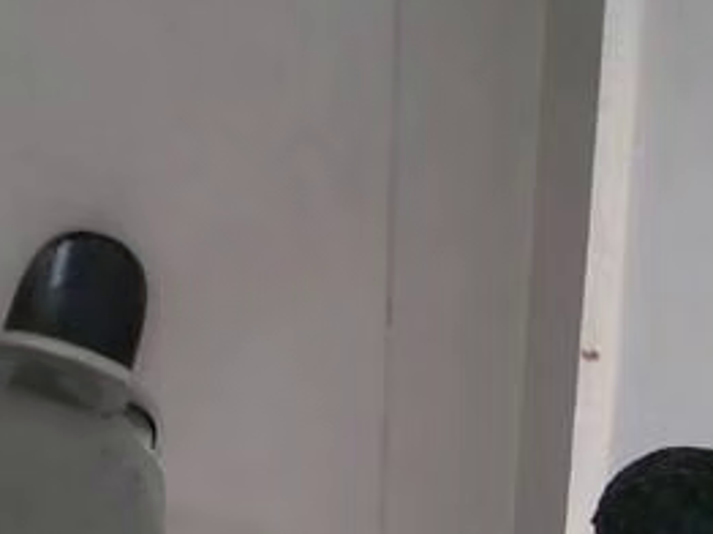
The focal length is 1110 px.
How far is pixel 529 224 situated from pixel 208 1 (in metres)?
0.216

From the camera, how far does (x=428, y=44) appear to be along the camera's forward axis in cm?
62.3

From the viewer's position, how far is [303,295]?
0.626 metres

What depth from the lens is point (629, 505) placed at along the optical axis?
3.88 inches

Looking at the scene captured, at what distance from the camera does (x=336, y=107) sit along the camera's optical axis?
0.615 metres

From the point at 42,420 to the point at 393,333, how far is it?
0.401m

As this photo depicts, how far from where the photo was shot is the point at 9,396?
0.266 metres

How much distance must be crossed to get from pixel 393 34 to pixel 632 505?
0.539 meters

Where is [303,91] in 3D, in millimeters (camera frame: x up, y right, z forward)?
(93, -30, 610)

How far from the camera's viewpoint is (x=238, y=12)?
1.959 ft

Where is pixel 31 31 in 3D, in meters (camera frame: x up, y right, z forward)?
(0.124, -0.170, 0.574)

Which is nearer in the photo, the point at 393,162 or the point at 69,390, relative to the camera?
the point at 69,390

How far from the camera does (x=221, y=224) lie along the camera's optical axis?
2.003 feet

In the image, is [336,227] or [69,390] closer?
[69,390]

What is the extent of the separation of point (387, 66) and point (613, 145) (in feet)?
0.432

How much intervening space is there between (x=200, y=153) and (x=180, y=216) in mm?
35

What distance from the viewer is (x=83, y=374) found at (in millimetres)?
313

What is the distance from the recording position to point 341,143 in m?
0.619

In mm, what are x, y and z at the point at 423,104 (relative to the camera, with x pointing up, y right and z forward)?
(86, 34, 626)

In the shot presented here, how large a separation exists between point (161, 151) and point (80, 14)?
0.269 ft
